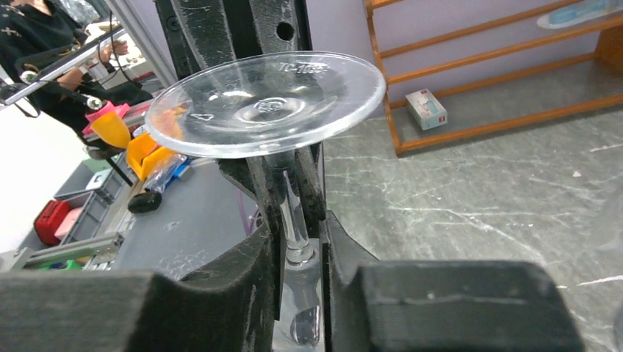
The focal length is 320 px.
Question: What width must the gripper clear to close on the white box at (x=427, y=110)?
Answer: 2.6 inches

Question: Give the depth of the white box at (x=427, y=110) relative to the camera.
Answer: 27.1 inches

